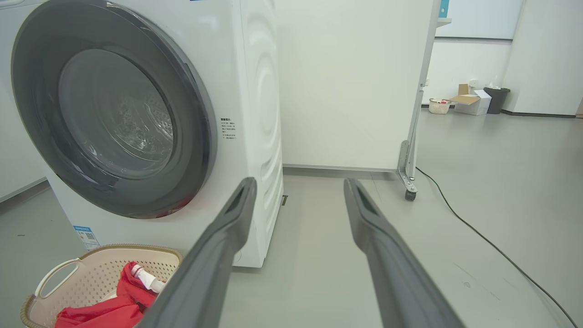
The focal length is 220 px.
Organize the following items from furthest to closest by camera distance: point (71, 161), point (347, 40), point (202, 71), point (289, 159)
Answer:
point (289, 159) > point (347, 40) > point (71, 161) > point (202, 71)

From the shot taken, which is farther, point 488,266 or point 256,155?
point 488,266

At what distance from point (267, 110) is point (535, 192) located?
1.32 metres

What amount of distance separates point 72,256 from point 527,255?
156.2 centimetres

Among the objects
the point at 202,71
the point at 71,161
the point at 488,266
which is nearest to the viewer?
the point at 202,71

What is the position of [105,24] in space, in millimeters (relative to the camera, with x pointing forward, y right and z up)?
(376, -327, 279)

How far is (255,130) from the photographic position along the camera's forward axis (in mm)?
542

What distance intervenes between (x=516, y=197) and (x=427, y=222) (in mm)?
526

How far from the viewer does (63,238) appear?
858 mm

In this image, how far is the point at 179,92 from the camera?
418 mm

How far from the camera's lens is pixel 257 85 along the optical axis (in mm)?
552

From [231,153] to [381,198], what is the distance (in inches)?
30.96

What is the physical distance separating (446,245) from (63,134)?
3.860 feet

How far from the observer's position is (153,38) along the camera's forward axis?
14.97 inches

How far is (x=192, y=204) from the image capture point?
583 millimetres

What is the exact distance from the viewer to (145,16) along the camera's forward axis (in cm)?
39.9

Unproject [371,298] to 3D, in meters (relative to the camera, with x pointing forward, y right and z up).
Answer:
(0.602, 0.218, -0.314)

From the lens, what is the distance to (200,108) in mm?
430

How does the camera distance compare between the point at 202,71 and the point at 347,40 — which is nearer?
the point at 202,71

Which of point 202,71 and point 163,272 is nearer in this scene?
point 202,71

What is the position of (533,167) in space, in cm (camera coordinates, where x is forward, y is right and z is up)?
(127.6, 145.6, 8.9)

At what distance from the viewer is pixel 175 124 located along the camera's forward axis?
46.0 centimetres

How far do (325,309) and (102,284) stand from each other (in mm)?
605
